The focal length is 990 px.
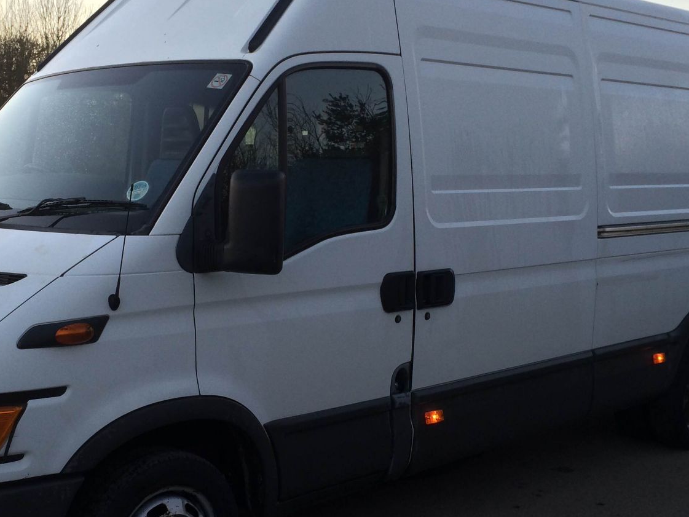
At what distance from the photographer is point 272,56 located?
4041 mm

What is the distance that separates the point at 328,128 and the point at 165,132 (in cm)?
73

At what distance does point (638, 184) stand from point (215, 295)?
320cm

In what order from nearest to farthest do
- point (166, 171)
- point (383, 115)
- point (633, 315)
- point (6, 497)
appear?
point (6, 497), point (166, 171), point (383, 115), point (633, 315)

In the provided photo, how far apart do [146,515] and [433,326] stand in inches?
66.1

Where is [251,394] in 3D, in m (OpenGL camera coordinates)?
(-0.37, -0.54, -3.90)

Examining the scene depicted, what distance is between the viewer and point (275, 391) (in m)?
4.00

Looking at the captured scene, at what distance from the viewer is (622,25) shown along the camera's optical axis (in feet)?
19.8

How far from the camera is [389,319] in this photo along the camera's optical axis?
14.6ft

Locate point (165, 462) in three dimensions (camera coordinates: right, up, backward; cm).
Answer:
(-66, -75, -362)

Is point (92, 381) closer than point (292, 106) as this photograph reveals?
Yes

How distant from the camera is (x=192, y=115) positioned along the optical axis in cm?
392

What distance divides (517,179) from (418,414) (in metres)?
1.34

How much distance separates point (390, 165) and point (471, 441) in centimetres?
147

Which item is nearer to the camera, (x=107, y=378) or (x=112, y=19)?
(x=107, y=378)

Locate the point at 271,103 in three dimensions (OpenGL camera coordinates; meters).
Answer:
(-0.29, 0.62, -4.01)

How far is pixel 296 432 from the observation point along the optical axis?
4.10 metres

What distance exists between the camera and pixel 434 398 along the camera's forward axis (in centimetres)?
470

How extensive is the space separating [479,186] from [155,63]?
1.66 m

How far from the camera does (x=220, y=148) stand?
12.4 feet

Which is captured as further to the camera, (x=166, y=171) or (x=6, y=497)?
(x=166, y=171)

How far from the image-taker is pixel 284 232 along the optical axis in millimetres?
3788

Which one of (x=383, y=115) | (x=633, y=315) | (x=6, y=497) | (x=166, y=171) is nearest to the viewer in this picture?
(x=6, y=497)
